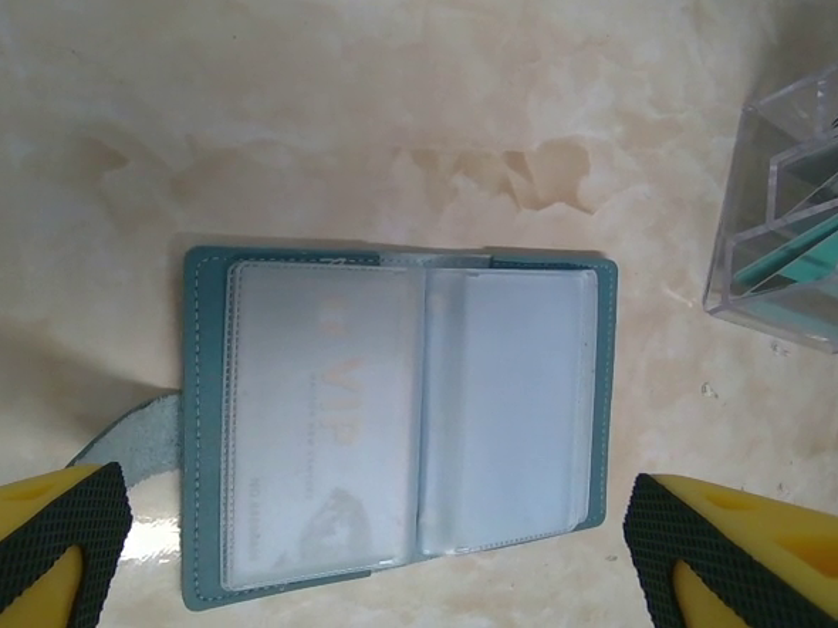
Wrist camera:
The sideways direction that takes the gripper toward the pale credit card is left.
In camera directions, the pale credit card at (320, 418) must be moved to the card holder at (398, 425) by 2 cm right, 0 cm down and 1 cm forward.
